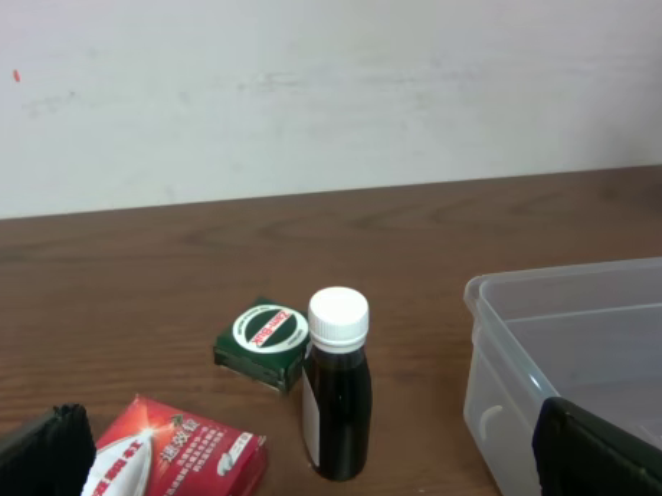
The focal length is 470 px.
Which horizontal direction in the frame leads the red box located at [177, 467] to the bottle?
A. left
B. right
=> B
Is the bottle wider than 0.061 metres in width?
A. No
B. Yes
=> A
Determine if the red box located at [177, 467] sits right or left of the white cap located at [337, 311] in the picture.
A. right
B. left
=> B
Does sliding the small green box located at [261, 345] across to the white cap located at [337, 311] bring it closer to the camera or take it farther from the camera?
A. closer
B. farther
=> A
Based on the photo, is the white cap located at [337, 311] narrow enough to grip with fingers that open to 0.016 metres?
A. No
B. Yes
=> A
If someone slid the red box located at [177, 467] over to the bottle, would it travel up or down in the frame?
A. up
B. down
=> A
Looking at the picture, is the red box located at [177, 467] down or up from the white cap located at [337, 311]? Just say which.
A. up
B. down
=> B
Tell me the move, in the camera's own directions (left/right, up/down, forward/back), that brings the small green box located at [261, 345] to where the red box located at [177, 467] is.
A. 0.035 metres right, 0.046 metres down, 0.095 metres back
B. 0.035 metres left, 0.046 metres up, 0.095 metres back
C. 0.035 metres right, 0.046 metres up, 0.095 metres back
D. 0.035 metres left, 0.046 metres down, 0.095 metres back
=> D
